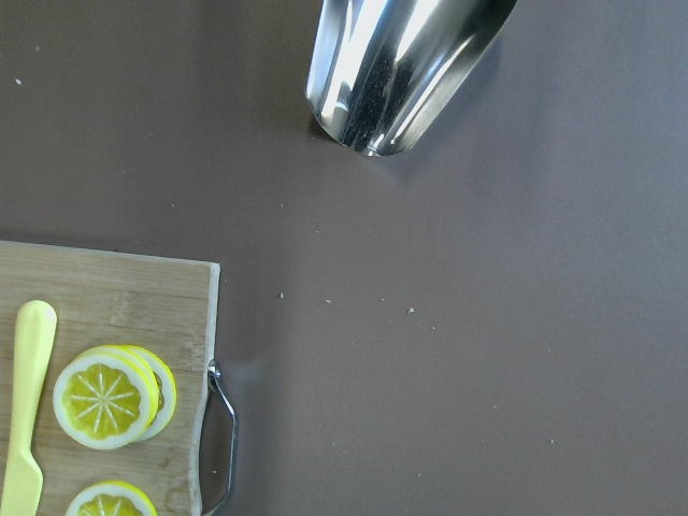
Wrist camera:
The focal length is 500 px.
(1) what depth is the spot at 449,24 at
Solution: about 10.5 in
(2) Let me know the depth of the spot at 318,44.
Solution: about 10.7 in
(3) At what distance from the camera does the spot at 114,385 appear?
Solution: about 11.4 in
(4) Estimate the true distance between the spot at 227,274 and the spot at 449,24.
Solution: about 7.6 in
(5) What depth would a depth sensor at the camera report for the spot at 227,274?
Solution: about 12.2 in
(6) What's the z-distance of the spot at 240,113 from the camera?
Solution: about 11.9 in
